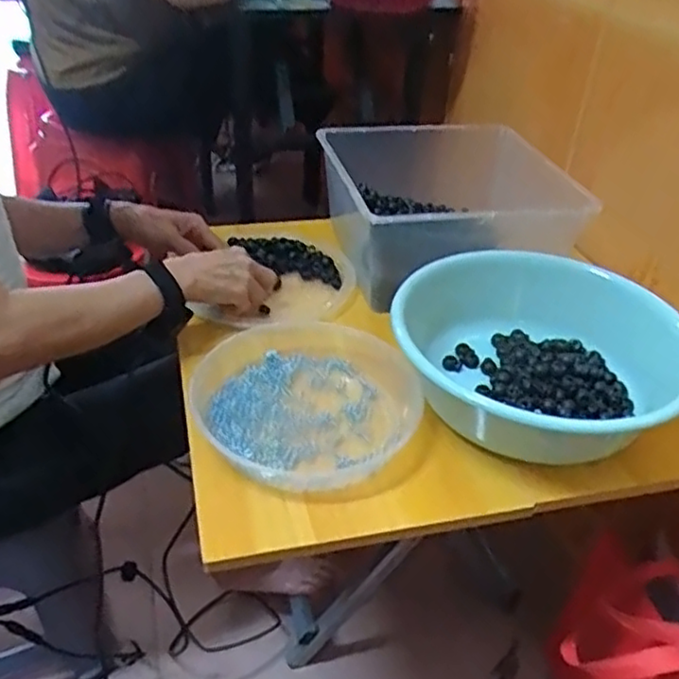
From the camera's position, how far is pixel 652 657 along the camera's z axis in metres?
0.724

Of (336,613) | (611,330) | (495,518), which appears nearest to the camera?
(495,518)

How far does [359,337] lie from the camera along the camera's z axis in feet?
2.612

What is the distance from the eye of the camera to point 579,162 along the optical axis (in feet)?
2.998

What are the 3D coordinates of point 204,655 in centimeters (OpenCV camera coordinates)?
(-18.6, 43.8, 95.7)

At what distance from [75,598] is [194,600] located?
0.266 meters

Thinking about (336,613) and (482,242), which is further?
(336,613)

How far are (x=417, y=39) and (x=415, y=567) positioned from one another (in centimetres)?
82.5

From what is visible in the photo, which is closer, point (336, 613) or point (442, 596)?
point (336, 613)

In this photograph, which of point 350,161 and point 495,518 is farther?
point 350,161

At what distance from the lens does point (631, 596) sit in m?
0.778

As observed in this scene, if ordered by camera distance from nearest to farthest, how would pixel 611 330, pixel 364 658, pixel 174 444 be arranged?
pixel 611 330 → pixel 174 444 → pixel 364 658

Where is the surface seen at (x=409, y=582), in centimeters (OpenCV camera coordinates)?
(11.0, 38.0, 108.5)

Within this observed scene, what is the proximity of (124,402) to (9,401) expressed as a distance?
0.116 metres

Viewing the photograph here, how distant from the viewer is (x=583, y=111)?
2.867ft

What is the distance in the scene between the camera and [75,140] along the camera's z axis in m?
1.076

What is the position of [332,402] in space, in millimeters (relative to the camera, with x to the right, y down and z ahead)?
(-7, 64, 706)

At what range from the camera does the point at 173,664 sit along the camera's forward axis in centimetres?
94.8

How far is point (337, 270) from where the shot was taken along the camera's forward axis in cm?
86.7

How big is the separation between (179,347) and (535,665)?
685 millimetres

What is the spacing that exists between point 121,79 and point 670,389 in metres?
0.846

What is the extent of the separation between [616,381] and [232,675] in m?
0.651

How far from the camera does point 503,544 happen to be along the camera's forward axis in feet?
3.475
